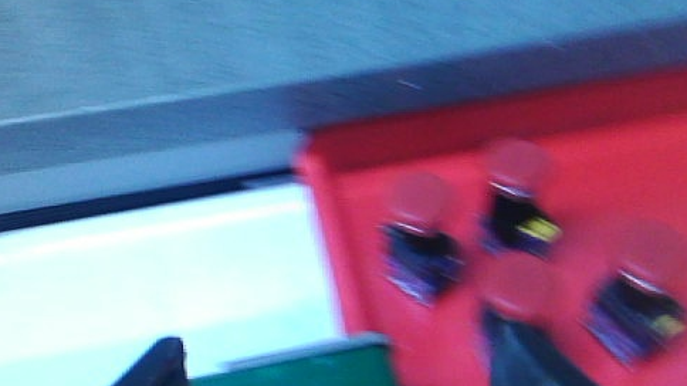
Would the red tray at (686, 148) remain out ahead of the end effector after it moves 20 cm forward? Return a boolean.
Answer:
true
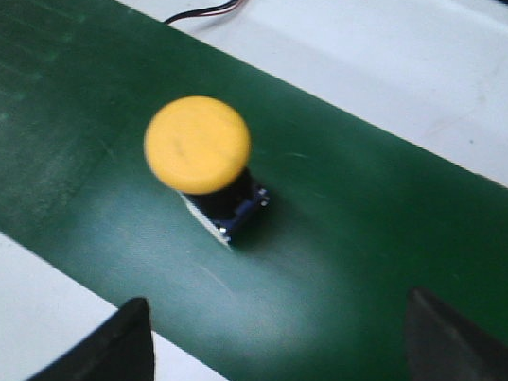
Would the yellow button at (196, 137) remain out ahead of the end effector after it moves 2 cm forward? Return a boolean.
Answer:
true
